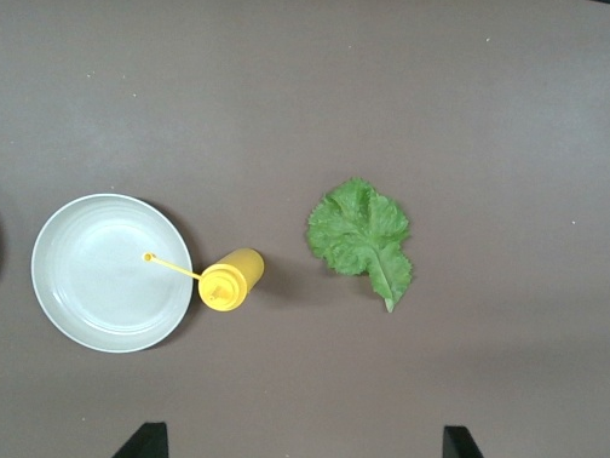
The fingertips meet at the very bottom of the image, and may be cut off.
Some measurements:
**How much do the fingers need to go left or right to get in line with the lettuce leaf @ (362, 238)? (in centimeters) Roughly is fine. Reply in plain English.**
The lateral offset of the lettuce leaf @ (362, 238) from the gripper fingertips is 4 centimetres to the right.

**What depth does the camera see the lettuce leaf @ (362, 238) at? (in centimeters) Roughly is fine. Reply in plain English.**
Relative to the camera, the lettuce leaf @ (362, 238) sits at a depth of 57 centimetres.

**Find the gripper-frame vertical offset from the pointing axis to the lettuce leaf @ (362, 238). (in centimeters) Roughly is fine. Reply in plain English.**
To bring the jaws onto the lettuce leaf @ (362, 238) vertically in the wrist view, the gripper should travel 5 centimetres up.

